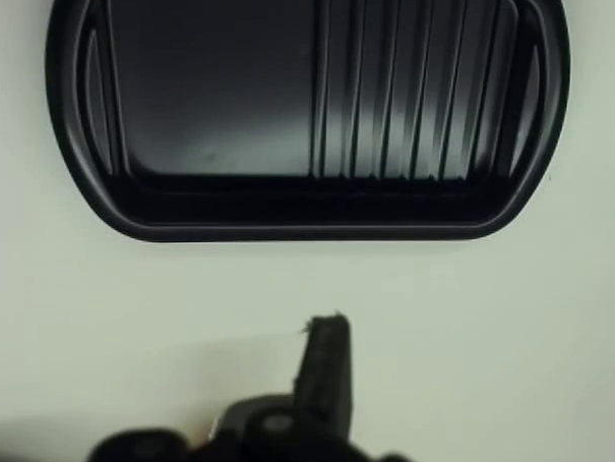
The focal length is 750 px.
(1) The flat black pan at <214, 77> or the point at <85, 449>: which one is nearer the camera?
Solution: the flat black pan at <214, 77>
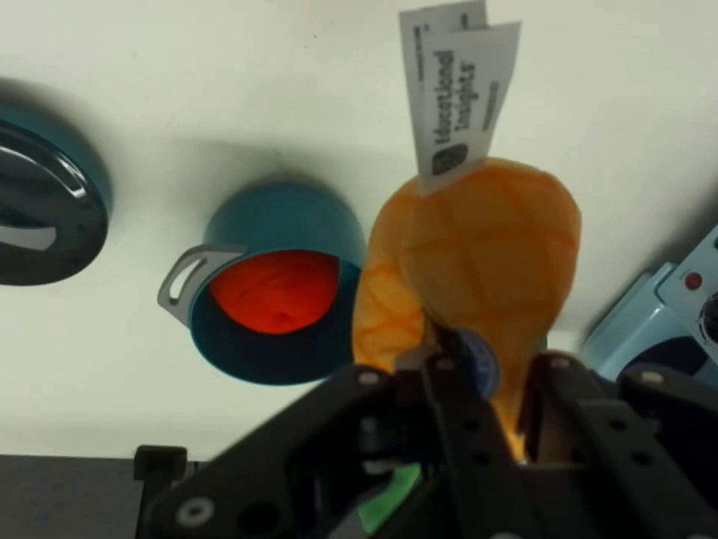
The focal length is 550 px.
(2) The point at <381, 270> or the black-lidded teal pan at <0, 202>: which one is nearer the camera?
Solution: the point at <381, 270>
